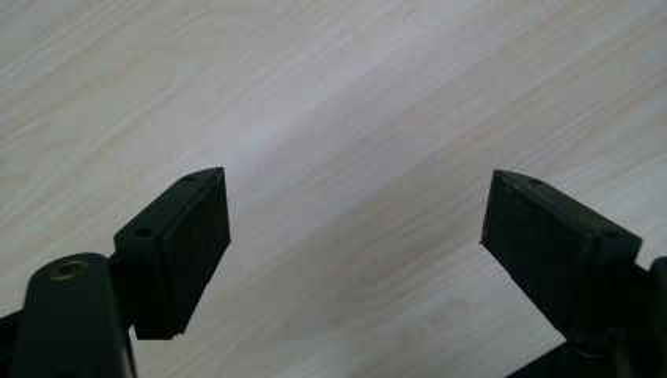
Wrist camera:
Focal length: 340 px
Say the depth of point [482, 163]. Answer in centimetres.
19.5 cm
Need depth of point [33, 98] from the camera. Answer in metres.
0.239 m
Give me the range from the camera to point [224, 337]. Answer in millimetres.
208 mm
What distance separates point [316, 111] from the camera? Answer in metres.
0.210 m
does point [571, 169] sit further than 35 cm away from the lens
Nope
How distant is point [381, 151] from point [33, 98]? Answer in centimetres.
24.6 cm
